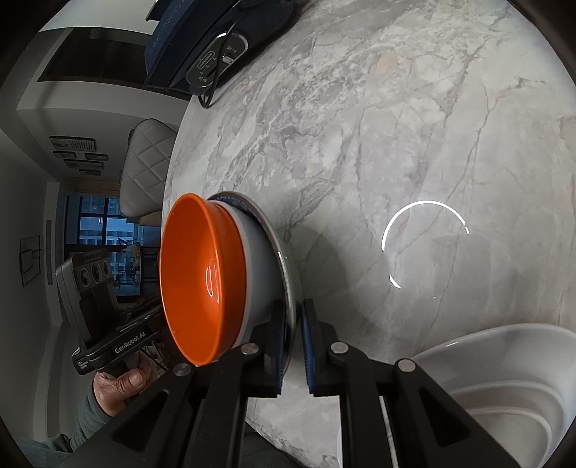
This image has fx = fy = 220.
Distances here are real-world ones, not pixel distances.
pixel (381, 196)–pixel (269, 98) distance	19.5cm.
pixel (109, 198)–pixel (237, 268) distance	560.8cm.
pixel (322, 212)–pixel (106, 271) distance	24.4cm.
